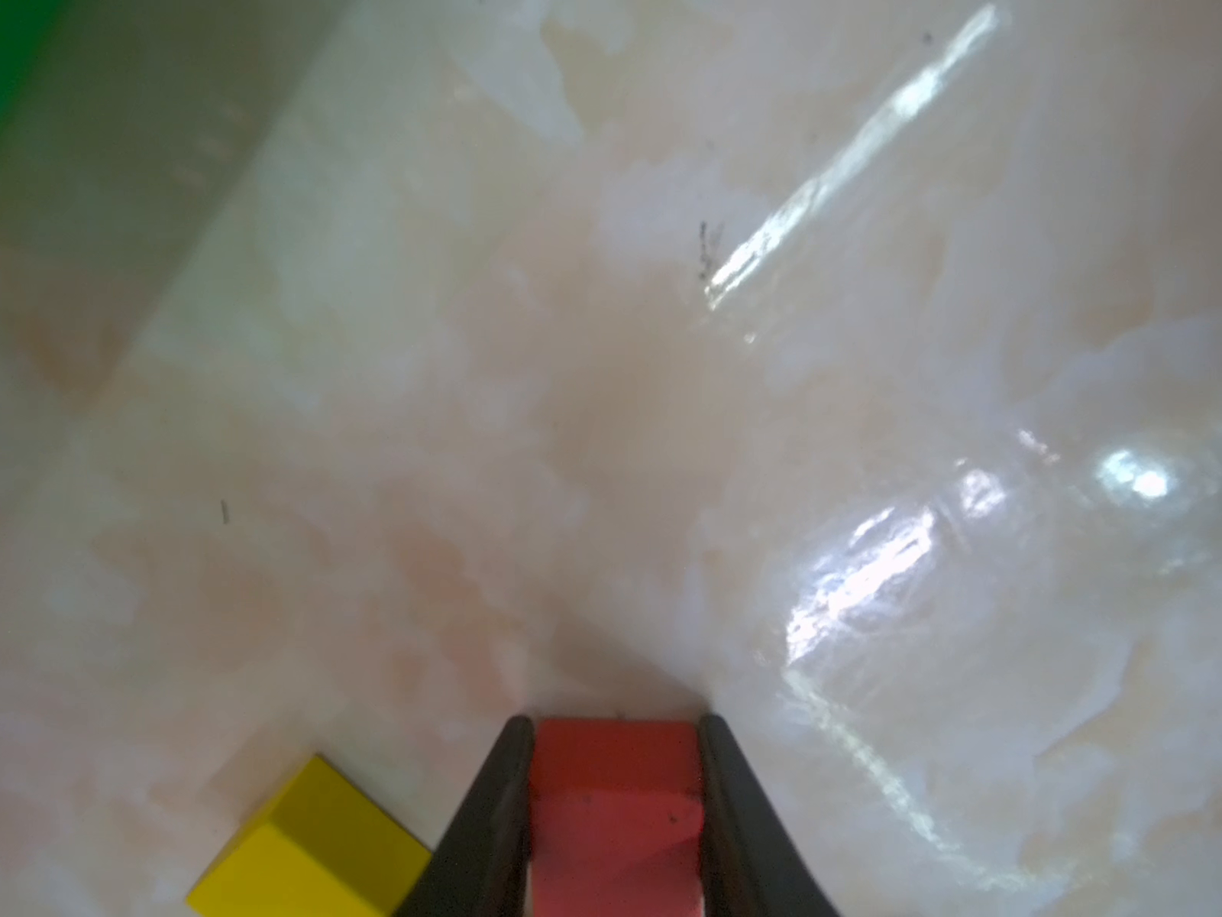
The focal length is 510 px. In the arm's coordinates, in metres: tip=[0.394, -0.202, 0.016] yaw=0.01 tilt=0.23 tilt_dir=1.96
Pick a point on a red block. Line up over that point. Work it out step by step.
Red block: pixel (614, 824)
Spot straight below the gripper: (615, 739)
Offset right in the picture ≈ 0.001 m
Offset up in the picture ≈ -0.005 m
Picture right, in the arm's axes = (cos(yaw), sin(yaw)) = (cos(0.01), sin(0.01)) = (1.000, 0.010)
Picture up, in the arm's axes = (-sin(yaw), cos(yaw)) = (-0.010, 1.000)
Move = offset right × picture right + offset up × picture up = 0.001 × (1.000, 0.010) + (-0.005) × (-0.010, 1.000) = (0.001, -0.005) m
Goal = tip + move = (0.394, -0.202) + (0.001, -0.005) = (0.395, -0.207) m
Length of the move = √(0.001² + (-0.005)²) = 0.005 m
Lined up to begin with (within 0.02 m)? 0.005 < 0.02, so yes
